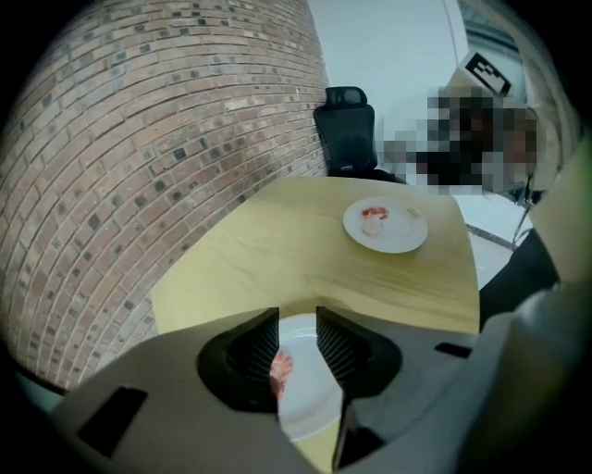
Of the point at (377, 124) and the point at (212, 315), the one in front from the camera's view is the point at (212, 315).
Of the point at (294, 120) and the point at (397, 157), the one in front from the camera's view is the point at (294, 120).
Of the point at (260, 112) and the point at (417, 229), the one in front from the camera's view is the point at (417, 229).
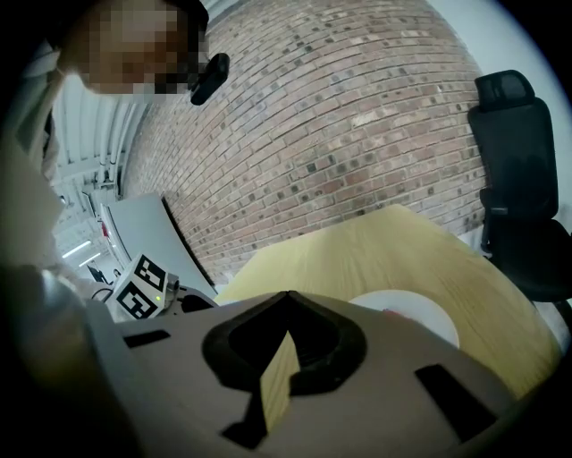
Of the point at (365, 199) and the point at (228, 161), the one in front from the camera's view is the point at (365, 199).
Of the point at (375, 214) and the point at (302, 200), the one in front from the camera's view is the point at (375, 214).
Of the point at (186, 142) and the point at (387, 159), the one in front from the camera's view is the point at (387, 159).
